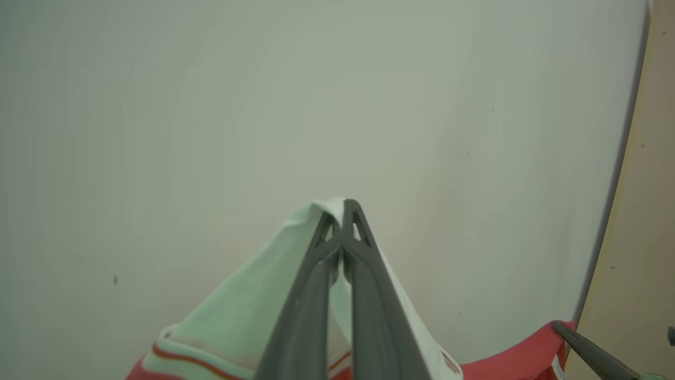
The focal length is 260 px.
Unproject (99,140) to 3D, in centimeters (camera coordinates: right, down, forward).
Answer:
(-18.6, -3.3, 19.8)

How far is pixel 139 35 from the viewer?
20.5 centimetres

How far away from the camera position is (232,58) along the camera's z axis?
0.831ft

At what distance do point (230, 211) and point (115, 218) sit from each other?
9.3 centimetres

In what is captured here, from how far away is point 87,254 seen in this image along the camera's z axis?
0.656ft

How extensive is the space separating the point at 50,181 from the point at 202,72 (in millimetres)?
145

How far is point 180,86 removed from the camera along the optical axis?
22.5 cm

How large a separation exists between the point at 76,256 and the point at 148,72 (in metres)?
0.159

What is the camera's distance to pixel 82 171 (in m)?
0.193

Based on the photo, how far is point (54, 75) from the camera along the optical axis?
17.7 cm

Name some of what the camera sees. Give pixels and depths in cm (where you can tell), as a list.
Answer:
- garment [237,311]
- red cloth [528,353]
- pale table [210,132]: 24.4 cm

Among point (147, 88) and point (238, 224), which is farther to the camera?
point (238, 224)

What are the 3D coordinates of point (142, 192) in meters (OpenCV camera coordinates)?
(-0.165, 0.009, 0.218)

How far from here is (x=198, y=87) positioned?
234 millimetres

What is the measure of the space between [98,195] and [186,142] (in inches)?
3.09

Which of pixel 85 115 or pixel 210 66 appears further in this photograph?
pixel 210 66

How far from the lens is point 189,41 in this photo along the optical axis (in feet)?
0.743
